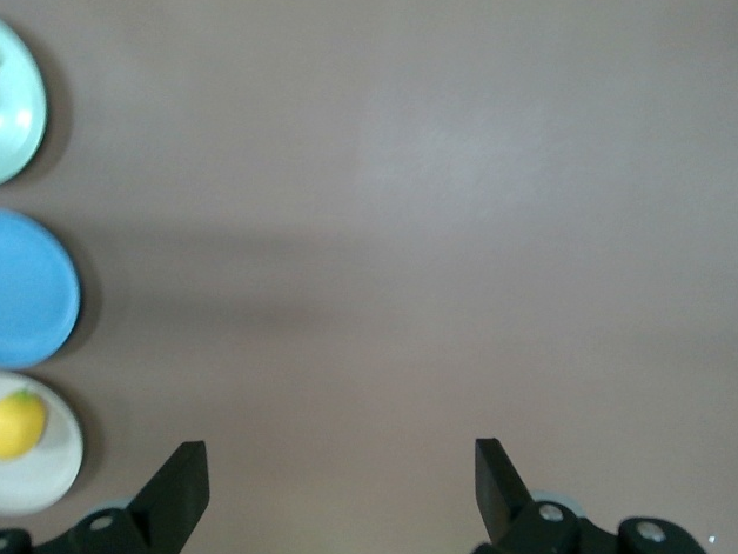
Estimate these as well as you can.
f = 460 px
The z-distance from the camera to pixel (206, 86) is fifty-four centimetres.
Measured from the camera, pixel (709, 393) is sixty-one centimetres away.
Seen from the camera, pixel (337, 289) lies at a depth of fifty-nine centimetres.
Pixel (225, 334) has a depth from the camera of sixty centimetres.
